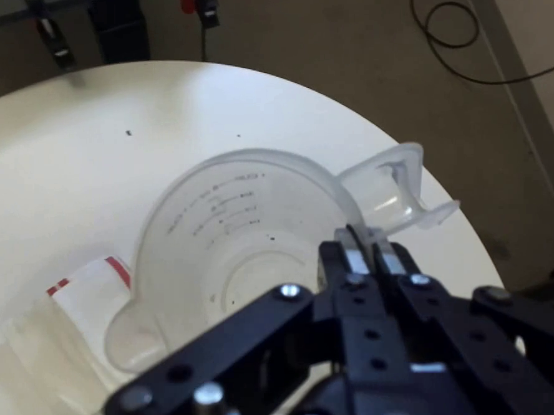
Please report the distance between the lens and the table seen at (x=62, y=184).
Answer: 57 centimeters
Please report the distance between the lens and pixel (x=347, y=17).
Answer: 159 centimeters
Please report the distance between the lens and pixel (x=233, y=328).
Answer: 11 centimeters
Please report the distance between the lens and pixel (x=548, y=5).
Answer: 142 centimeters
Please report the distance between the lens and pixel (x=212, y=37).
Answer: 149 centimeters
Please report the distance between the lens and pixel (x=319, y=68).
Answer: 152 centimeters
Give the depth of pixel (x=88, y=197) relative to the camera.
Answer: 57 centimeters
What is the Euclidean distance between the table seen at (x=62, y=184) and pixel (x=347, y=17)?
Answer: 130 centimeters
